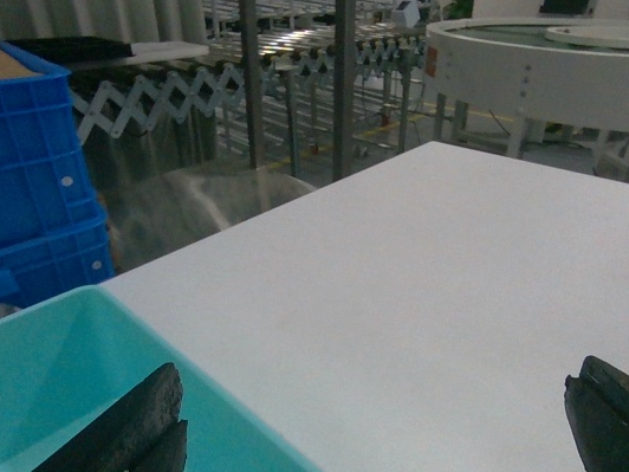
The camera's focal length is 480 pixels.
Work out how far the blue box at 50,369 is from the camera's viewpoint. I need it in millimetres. Approximately 349 mm.
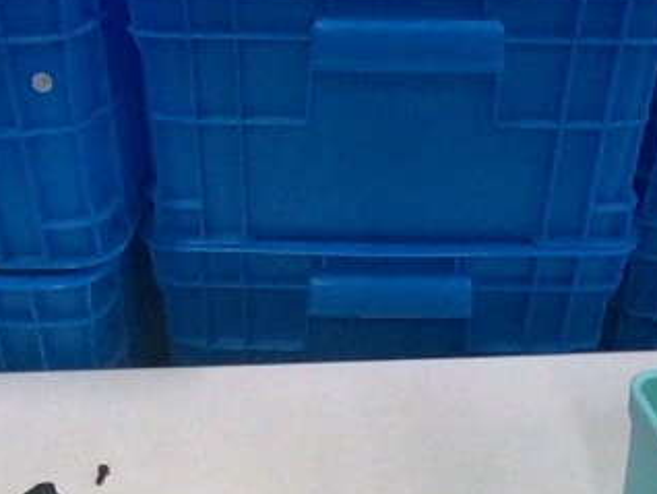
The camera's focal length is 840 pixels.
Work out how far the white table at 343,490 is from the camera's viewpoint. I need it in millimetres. Approximately 416 mm.
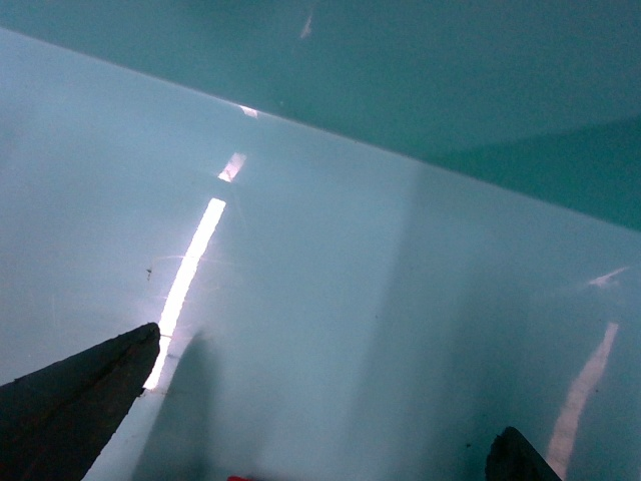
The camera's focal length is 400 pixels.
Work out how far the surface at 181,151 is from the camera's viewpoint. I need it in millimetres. Approximately 113 mm.
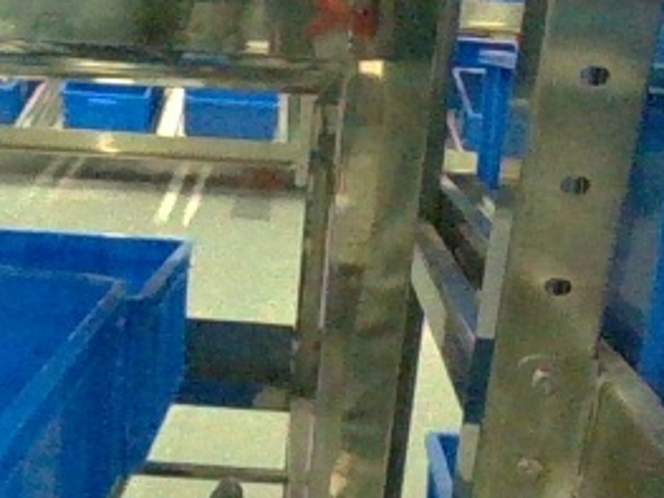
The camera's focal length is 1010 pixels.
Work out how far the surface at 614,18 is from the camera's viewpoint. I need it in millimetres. Approximately 450 mm.
